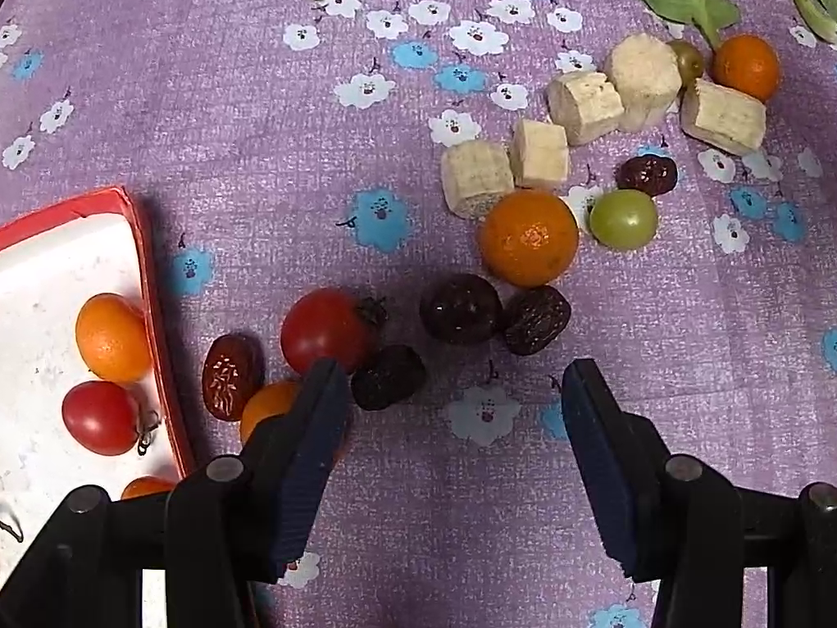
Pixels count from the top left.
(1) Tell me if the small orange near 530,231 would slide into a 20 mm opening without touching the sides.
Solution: No.
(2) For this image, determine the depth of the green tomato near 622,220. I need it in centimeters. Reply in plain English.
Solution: The distance from the camera to the green tomato near 622,220 is 18.5 cm.
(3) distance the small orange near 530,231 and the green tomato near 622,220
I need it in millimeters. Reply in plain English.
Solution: The segment joining the small orange near 530,231 and the green tomato near 622,220 has a length of 41 mm.
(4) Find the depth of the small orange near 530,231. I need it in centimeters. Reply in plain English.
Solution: From the lens, the small orange near 530,231 is about 17.0 cm away.
